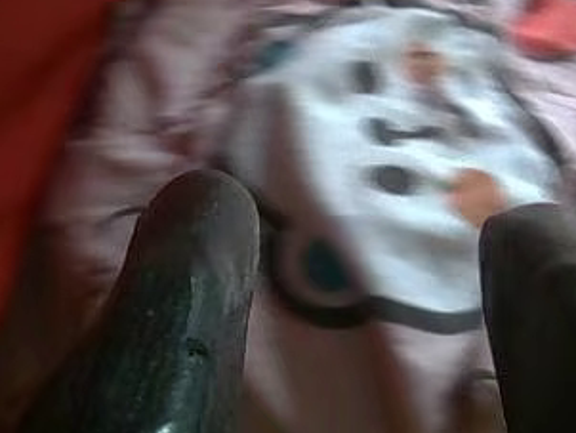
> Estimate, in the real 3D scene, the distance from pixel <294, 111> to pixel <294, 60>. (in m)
0.037
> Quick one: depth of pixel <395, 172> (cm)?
34.2
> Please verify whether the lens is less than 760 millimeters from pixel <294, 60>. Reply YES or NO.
YES
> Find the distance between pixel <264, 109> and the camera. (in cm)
36.0
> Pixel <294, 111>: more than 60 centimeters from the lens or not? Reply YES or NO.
NO
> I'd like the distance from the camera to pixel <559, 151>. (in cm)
36.0
